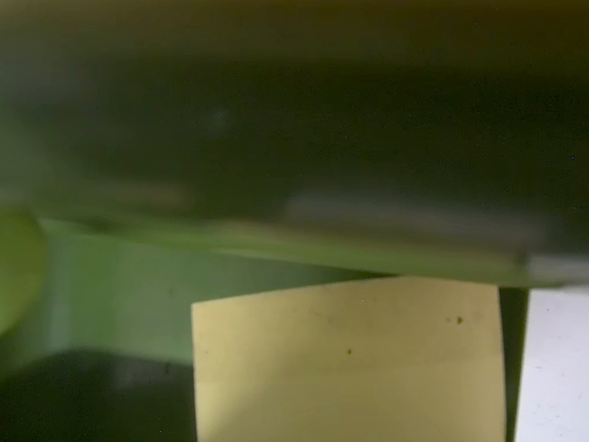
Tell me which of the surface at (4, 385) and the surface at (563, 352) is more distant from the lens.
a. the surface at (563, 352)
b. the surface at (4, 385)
a.
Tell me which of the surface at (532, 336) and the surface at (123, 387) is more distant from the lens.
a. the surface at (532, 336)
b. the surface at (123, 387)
a.
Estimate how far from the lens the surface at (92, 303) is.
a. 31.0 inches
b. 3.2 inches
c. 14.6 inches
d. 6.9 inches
d.
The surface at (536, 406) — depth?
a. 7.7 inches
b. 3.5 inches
a.
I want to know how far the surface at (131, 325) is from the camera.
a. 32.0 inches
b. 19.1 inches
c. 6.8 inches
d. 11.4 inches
c.
